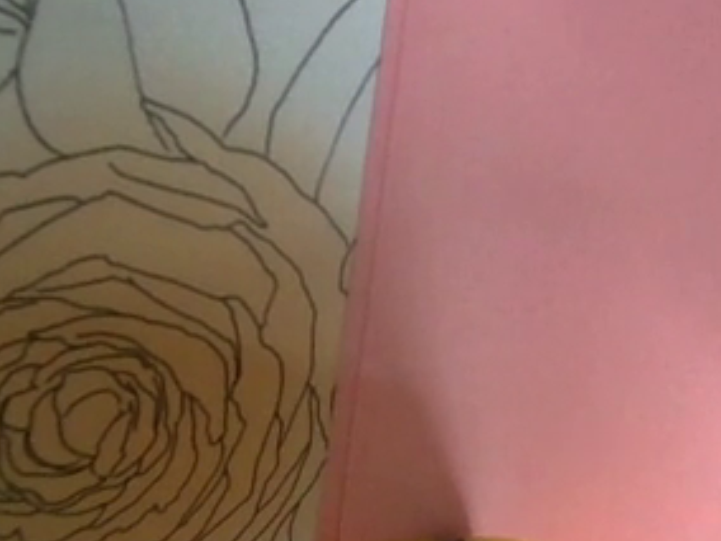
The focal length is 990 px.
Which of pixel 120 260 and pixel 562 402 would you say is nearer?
pixel 120 260

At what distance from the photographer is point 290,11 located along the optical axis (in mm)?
66

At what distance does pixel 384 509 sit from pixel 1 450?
0.034 m

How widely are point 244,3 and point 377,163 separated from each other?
1.6 centimetres

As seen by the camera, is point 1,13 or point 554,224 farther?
point 554,224

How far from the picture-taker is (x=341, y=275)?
77mm

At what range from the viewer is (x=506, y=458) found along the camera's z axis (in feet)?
0.302

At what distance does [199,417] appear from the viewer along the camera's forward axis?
0.075 m

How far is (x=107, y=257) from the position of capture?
0.067 meters

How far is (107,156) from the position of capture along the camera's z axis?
0.211 ft

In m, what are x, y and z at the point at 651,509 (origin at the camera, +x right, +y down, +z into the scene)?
(0.031, 0.026, 0.106)

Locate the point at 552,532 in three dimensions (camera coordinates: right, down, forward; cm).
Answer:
(1.9, 2.6, 9.9)

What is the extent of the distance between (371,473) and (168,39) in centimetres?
4.1

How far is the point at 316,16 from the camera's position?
0.222 feet

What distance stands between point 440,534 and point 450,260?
0.090 feet

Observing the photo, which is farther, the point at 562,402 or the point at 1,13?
the point at 562,402

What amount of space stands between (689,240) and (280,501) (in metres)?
0.045

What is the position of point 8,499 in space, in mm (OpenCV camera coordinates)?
(-24, 15, 70)

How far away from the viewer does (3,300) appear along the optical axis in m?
0.064

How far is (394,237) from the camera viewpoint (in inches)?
3.06
